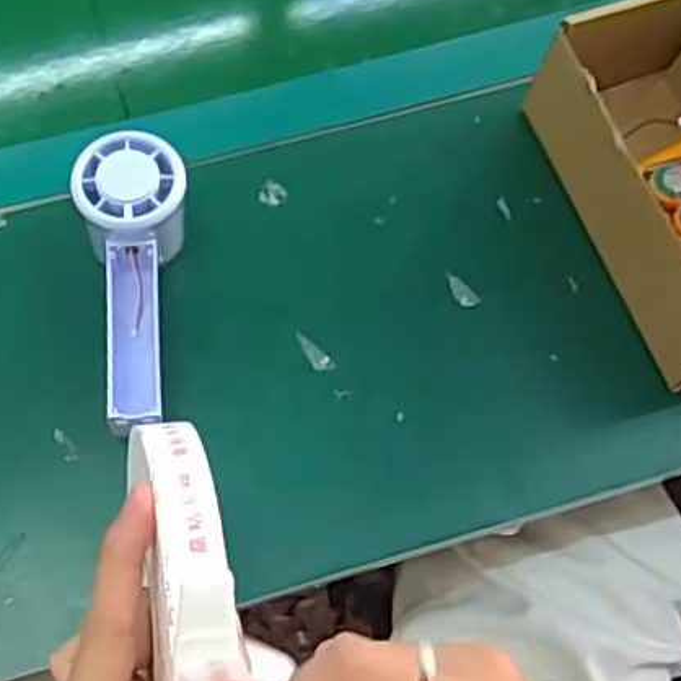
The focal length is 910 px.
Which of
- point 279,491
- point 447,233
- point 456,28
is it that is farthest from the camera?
point 456,28

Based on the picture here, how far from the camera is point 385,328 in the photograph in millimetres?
504

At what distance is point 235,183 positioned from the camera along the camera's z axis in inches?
20.79

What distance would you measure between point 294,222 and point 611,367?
0.624 ft

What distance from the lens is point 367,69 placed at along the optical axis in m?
0.582

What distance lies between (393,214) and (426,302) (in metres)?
0.057

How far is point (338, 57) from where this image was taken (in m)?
0.584

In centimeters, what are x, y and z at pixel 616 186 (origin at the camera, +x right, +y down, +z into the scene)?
(13.7, -7.8, 48.8)

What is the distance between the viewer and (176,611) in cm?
25.4

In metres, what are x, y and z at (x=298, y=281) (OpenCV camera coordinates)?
(-0.025, -0.033, 0.511)

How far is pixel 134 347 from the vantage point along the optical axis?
460mm

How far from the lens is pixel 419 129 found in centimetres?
55.8

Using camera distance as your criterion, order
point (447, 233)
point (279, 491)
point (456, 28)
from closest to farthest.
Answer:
1. point (279, 491)
2. point (447, 233)
3. point (456, 28)

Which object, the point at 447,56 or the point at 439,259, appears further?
the point at 447,56

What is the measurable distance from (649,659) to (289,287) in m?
0.313

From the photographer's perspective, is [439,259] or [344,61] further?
[344,61]

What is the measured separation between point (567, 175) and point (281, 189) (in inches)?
6.35

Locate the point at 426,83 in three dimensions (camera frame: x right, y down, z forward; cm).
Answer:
(5.0, -15.9, 58.3)

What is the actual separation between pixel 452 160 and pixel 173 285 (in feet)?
0.595

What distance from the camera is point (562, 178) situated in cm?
54.9

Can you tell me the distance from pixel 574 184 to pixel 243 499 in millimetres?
254

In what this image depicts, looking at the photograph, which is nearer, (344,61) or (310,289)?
(310,289)

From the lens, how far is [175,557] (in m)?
0.260
